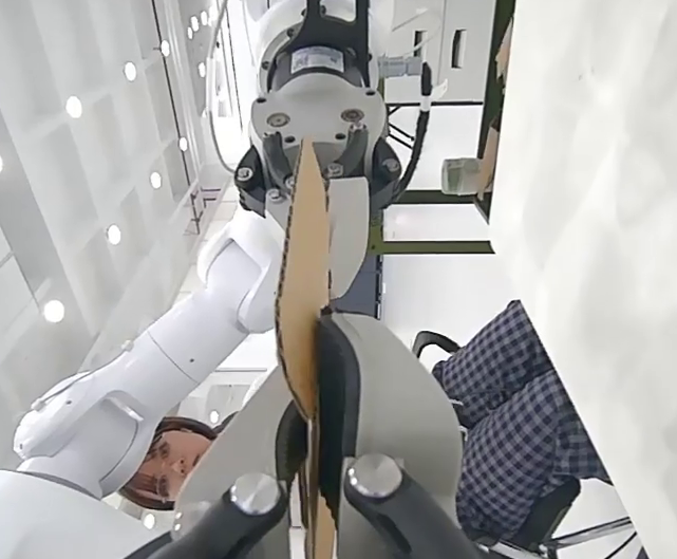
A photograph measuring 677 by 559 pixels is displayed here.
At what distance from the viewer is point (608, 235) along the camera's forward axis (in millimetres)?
372

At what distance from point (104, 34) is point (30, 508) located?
602.3cm

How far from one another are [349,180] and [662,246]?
0.206 metres

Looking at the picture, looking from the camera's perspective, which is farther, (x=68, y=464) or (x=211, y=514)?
(x=68, y=464)

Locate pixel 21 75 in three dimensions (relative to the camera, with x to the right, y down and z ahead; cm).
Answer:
(-264.0, -172.1, 434.7)

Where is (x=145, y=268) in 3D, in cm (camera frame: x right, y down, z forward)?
(-225.8, -15.7, 603.0)

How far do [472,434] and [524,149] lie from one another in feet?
1.680

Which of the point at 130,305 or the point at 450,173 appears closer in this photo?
the point at 450,173

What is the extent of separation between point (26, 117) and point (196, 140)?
2483 mm

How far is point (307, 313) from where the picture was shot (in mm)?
116

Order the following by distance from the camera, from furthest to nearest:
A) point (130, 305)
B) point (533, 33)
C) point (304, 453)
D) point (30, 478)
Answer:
point (130, 305) > point (533, 33) > point (30, 478) > point (304, 453)

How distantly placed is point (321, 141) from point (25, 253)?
16.932 ft

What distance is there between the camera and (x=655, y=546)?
30.7 cm

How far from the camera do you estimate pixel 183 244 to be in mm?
6616

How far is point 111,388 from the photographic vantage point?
21.89 inches

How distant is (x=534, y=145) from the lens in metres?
0.514

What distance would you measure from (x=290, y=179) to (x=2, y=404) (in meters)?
4.911

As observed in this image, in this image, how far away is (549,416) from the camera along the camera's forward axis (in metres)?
0.729

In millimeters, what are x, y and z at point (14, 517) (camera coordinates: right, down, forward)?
(-262, 188, 380)

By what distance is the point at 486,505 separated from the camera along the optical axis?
32.13 inches

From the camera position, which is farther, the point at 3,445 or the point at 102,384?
the point at 3,445

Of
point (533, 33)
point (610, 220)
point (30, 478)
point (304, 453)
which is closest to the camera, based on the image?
point (304, 453)

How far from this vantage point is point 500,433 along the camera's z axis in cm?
79.7
